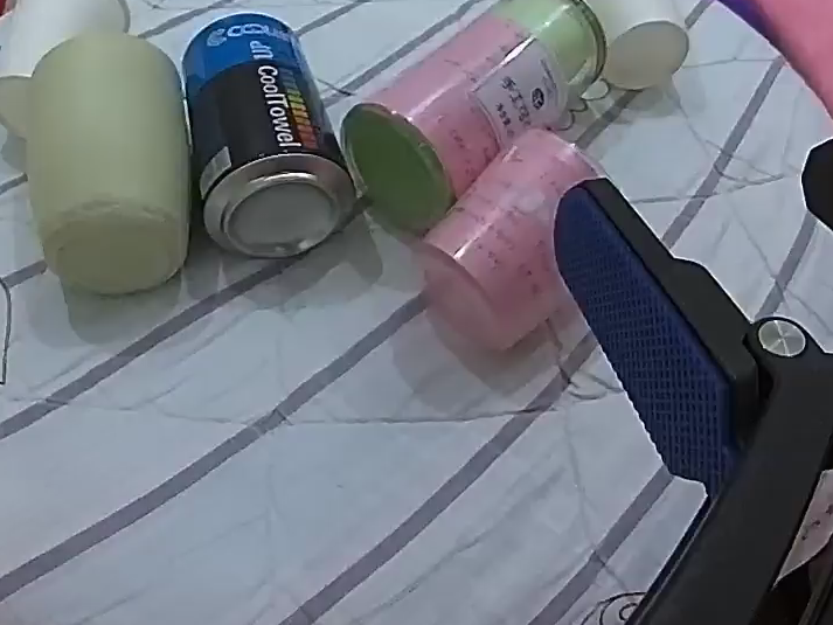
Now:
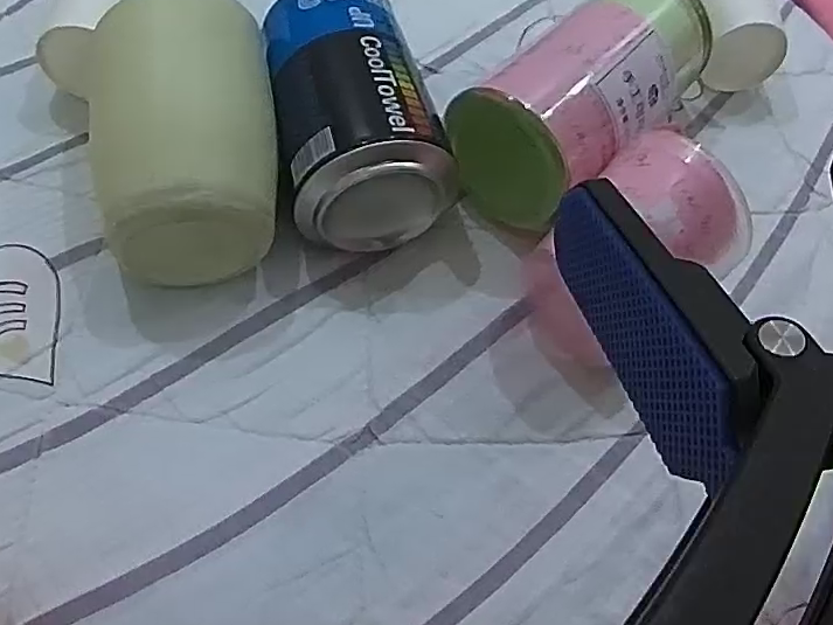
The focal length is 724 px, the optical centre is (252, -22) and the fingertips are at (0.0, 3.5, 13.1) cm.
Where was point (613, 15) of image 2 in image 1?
[498, 28]
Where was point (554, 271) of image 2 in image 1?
[452, 268]
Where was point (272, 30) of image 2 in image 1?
[189, 68]
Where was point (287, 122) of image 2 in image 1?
[199, 145]
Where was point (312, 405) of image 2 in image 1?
[228, 391]
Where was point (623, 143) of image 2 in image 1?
[504, 143]
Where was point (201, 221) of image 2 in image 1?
[120, 233]
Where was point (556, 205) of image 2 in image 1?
[445, 206]
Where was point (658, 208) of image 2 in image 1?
[530, 199]
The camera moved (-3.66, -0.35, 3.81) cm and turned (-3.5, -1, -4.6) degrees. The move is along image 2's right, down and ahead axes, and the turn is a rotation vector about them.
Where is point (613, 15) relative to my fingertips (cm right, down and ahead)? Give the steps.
Same point in image 1: (498, 28)
Lens distortion: too large to triangulate
Estimated depth ≈ 27.7 cm
Right of the camera ≈ 15.2 cm
Down from the camera ≈ 1.6 cm
Offset = (right, down, depth) − fingertips = (15.2, 1.6, 27.7) − (0.0, 3.5, 13.1) = (15.2, -1.9, 14.6) cm
Between the fingers? no
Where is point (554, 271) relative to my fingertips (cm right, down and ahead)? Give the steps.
Same point in image 1: (452, 268)
Lens distortion: too large to triangulate
Estimated depth ≈ 20.8 cm
Right of the camera ≈ 9.9 cm
Down from the camera ≈ 9.6 cm
Offset = (right, down, depth) − fingertips = (9.9, 9.6, 20.8) − (0.0, 3.5, 13.1) = (9.9, 6.1, 7.7) cm
Between the fingers? no
